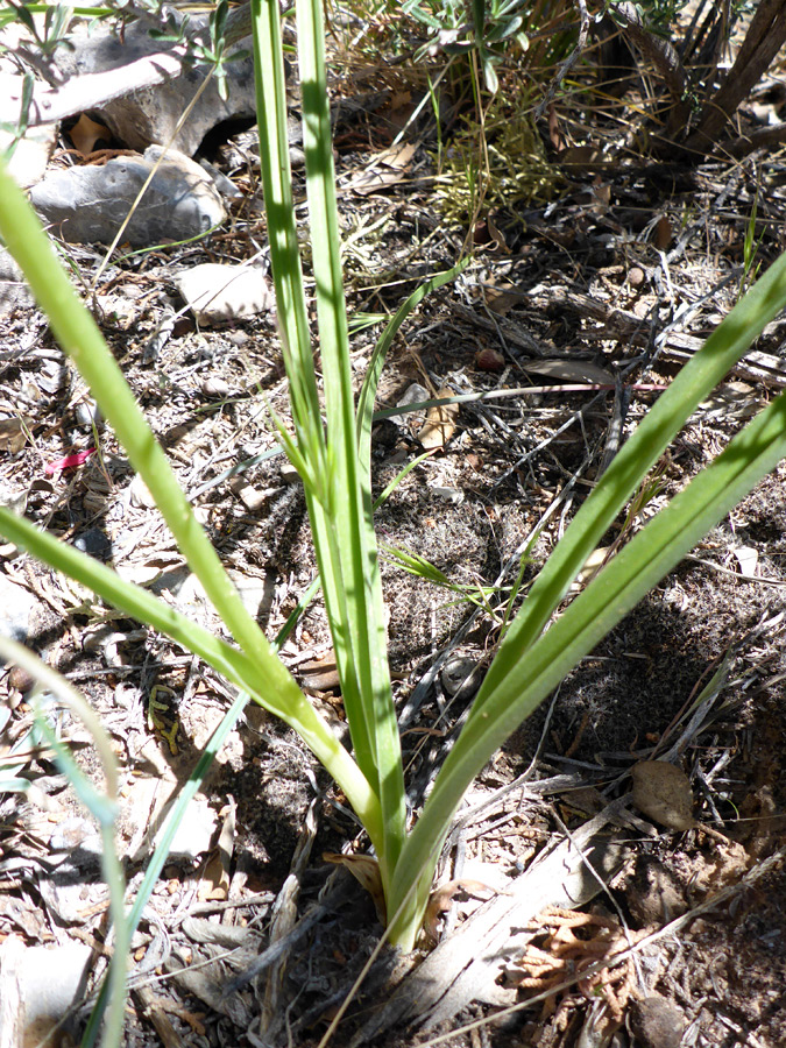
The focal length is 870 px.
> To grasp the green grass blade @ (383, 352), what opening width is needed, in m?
0.006 m
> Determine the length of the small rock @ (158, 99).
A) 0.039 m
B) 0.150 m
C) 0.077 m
B
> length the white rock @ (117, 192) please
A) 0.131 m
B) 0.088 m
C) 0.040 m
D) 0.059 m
A
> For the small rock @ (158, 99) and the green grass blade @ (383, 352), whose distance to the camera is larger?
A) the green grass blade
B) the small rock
B
